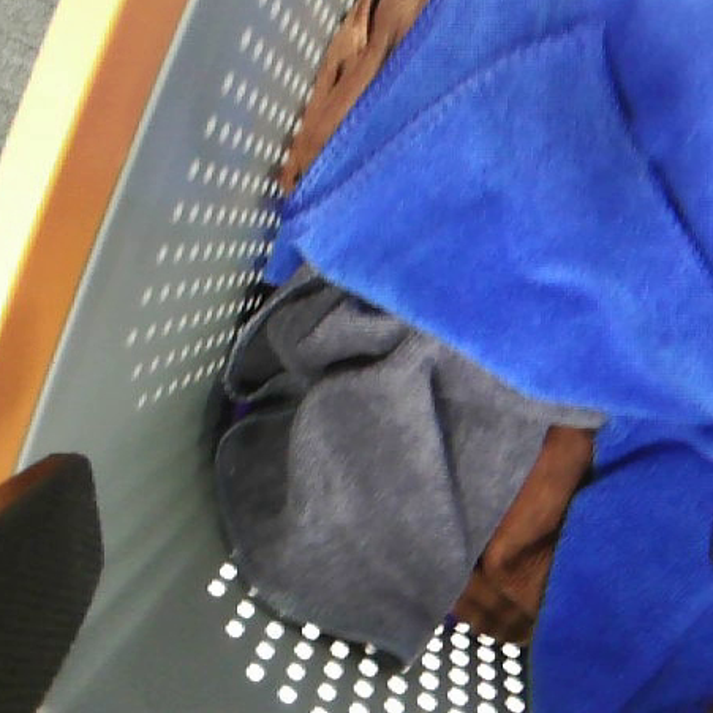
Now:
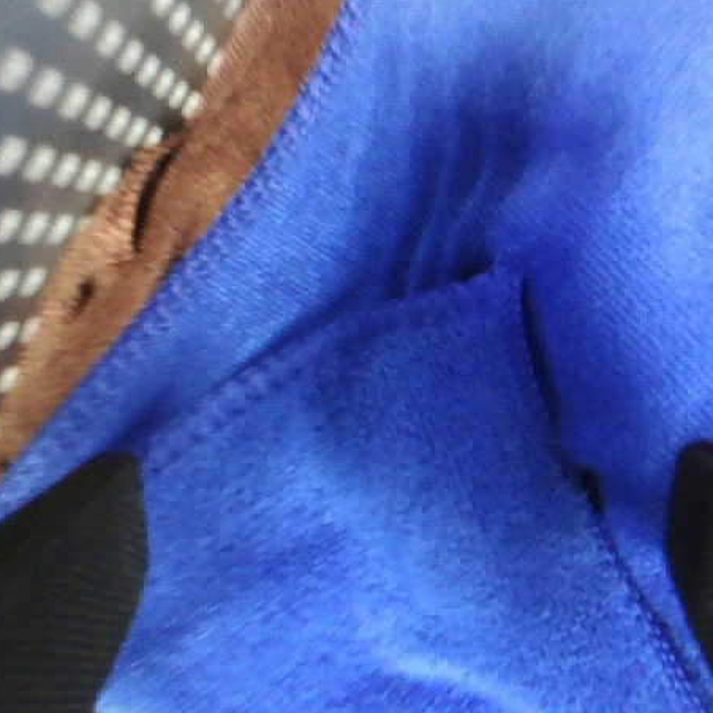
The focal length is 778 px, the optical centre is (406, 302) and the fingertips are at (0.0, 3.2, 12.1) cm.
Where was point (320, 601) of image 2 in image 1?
[486, 234]
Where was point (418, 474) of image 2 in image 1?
[543, 140]
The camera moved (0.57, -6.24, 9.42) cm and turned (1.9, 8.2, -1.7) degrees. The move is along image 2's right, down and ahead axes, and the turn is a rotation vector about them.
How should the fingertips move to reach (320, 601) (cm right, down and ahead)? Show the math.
Same point in image 1: (486, 234)
Lens distortion: small
With the camera's turn undone = (486, 234) rotated by (-1.9, -8.2, 1.7) degrees = (376, 261)
Parallax in y = 261 - 601 = -340 px
Pixels from centre = 261 - 302 = -41 px
Depth = (focal length × move down - pixels from centre × move ahead) / parallax = (778 × (-6.24) - (-41) × 9.42) / (-340) = (-4854.72 - (-386.22)) / (-340) = -4468.5 / (-340) = 13.1 cm
Right of the camera = (x - centre x) × depth / focal length = (320 - 406) × 13.1 / 778 = -1.4 cm
Down from the camera = (y - centre y) × depth / focal length = (601 - 302) × 13.1 / 778 = 5.0 cm
Offset = (right, down, depth) - fingertips = (-1.4, 5.0, 13.1) - (0.0, 3.2, 12.1) = (-1.4, 1.8, 1.0) cm
Between the fingers? no
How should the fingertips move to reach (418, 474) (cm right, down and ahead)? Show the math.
Same point in image 1: (543, 140)
Lens distortion: small
With the camera's turn undone = (543, 140) rotated by (-1.9, -8.2, 1.7) degrees = (434, 171)
Parallax in y = 171 - 474 = -303 px
Pixels from centre = 171 - 302 = -131 px
Depth = (focal length × move down - pixels from centre × move ahead) / parallax = (778 × (-6.24) - (-131) × 9.42) / (-303) = (-4854.72 - (-1234.02)) / (-303) = -3620.7 / (-303) = 11.9 cm
Right of the camera = (x - centre x) × depth / focal length = (418 - 406) × 11.9 / 778 = 0.2 cm
Down from the camera = (y - centre y) × depth / focal length = (474 - 302) × 11.9 / 778 = 2.6 cm
Offset = (right, down, depth) - fingertips = (0.2, 2.6, 11.9) - (0.0, 3.2, 12.1) = (0.2, -0.6, -0.2) cm
Between the fingers? yes
